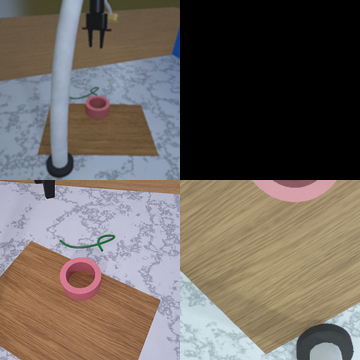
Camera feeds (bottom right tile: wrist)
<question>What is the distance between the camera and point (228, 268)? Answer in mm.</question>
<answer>Approximately 439 millimeters.</answer>
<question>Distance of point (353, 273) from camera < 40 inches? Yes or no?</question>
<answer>Yes</answer>
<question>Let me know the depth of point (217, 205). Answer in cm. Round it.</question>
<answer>It's 40 centimeters away.</answer>
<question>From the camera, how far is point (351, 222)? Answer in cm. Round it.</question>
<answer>It's about 39 centimeters away.</answer>
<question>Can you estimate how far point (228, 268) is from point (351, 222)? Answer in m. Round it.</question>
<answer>About 0.18 meters apart.</answer>
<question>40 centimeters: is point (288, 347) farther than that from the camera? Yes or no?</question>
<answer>Yes</answer>
